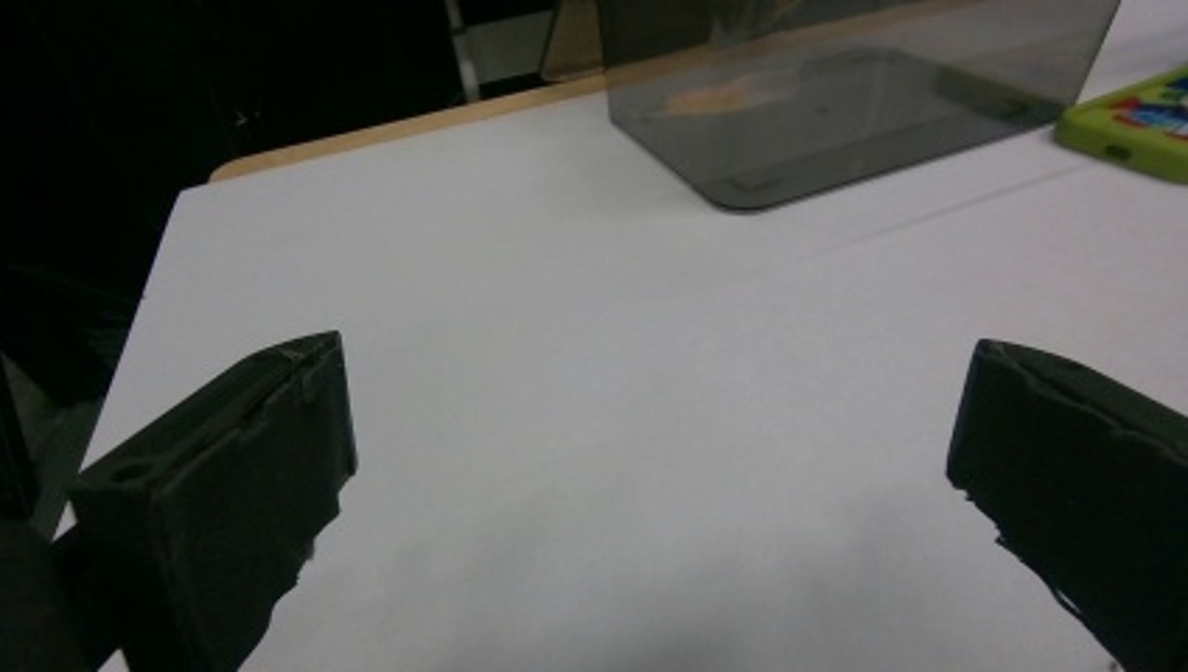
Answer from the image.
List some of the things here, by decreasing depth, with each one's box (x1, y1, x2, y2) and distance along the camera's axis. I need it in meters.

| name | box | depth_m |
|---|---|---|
| green toy | [1056, 67, 1188, 182] | 0.289 |
| transparent gray plastic bin | [600, 0, 1118, 210] | 0.258 |

